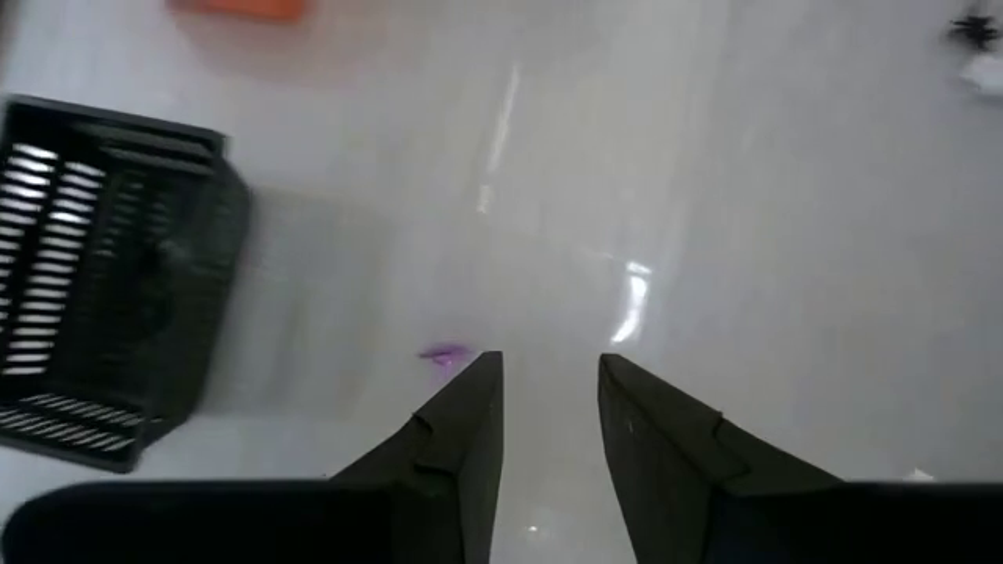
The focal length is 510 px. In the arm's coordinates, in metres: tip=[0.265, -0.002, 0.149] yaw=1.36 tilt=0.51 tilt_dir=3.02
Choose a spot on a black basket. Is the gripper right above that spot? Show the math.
Black basket: at (127, 198)
Spot straight below the gripper: (543, 371)
Error right in the picture ≈ -0.230 m
Error up in the picture ≈ 0.096 m
Picture right, in the arm's axes = (cos(yaw), sin(yaw)) = (cos(1.36), sin(1.36)) = (0.209, 0.978)
Picture up, in the arm's axes = (-sin(yaw), cos(yaw)) = (-0.978, 0.209)
Move = error right × picture right + error up × picture up = -0.230 × (0.209, 0.978) + 0.096 × (-0.978, 0.209) = (-0.142, -0.205) m
New position = tip + move = (0.265, -0.002) + (-0.142, -0.205) = (0.123, -0.207) m
Length of the move = √((-0.142)² + (-0.205)²) = 0.249 m
Lined up (within 0.02 m)? 0.249 ≥ 0.02, so no
